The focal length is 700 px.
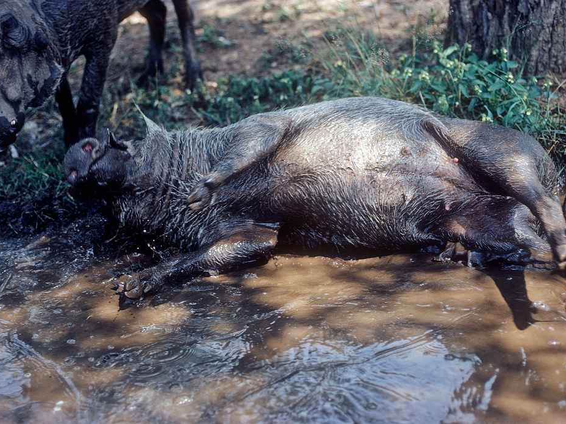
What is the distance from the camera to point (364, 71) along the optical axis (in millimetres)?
5660

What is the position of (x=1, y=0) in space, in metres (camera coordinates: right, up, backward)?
(-2.04, 1.53, -5.04)

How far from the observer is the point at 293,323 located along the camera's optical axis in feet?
11.6

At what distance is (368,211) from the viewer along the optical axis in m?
4.16

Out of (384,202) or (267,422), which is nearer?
(267,422)

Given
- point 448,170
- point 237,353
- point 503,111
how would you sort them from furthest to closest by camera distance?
1. point 503,111
2. point 448,170
3. point 237,353

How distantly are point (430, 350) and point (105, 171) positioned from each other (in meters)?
2.35

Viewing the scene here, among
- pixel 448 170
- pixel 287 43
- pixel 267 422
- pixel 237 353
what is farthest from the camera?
pixel 287 43

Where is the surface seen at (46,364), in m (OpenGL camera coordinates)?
(-1.16, -0.75, -3.42)

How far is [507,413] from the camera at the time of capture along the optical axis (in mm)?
2744

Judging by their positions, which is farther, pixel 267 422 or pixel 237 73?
pixel 237 73

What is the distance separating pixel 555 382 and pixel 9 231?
155 inches

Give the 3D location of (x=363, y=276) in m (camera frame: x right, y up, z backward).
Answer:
(0.47, -0.38, -4.04)

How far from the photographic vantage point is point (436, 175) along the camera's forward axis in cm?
409

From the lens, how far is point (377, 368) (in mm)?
3086

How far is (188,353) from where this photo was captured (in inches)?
133

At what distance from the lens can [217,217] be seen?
438 cm

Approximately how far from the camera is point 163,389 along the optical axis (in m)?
3.11

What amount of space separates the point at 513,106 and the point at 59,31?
3.40 metres

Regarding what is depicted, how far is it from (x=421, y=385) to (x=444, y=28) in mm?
4268

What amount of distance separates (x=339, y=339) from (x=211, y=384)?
2.17 feet

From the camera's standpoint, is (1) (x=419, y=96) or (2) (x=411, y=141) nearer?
(2) (x=411, y=141)

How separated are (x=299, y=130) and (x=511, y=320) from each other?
5.70 feet
